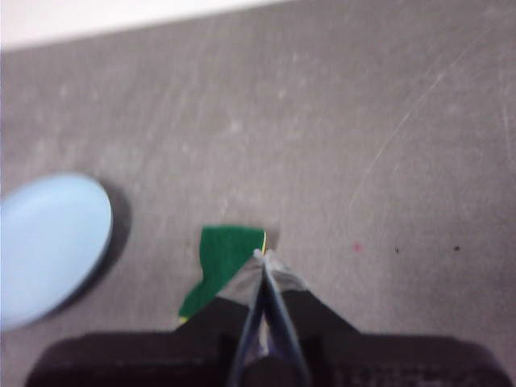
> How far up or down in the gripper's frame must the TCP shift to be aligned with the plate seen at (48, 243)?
You'd move 146 millimetres down.
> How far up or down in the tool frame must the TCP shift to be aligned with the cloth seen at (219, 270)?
The gripper should go 122 millimetres down.
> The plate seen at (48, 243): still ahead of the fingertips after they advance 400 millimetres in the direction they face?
no
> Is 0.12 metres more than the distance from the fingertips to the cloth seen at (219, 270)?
no
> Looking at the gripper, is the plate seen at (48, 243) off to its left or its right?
Left for the plate seen at (48, 243).
